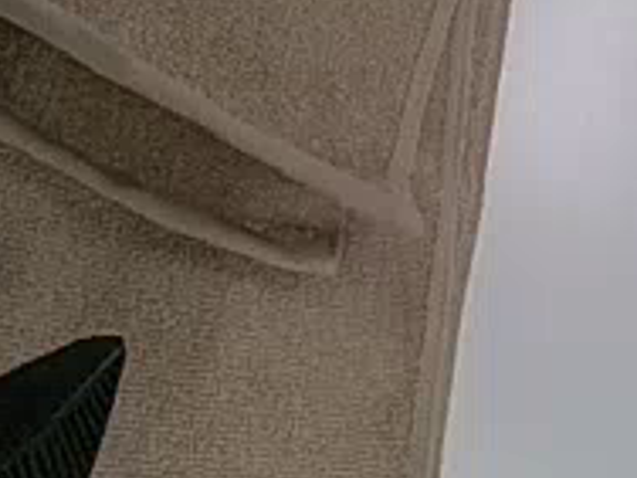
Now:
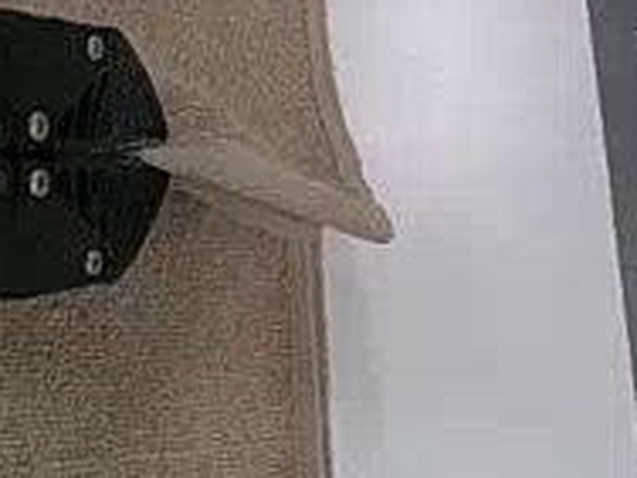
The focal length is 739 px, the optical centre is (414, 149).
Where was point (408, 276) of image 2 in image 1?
out of view
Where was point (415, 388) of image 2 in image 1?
out of view
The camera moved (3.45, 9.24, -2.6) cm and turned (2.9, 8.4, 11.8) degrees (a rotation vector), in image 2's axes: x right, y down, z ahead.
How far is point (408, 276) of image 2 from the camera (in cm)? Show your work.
Match in image 1: out of view, so can't triangulate
Depth by eye ≈ 30.5 cm
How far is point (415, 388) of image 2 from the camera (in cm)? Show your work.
Match in image 1: out of view, so can't triangulate
Depth by eye ≈ 28.9 cm
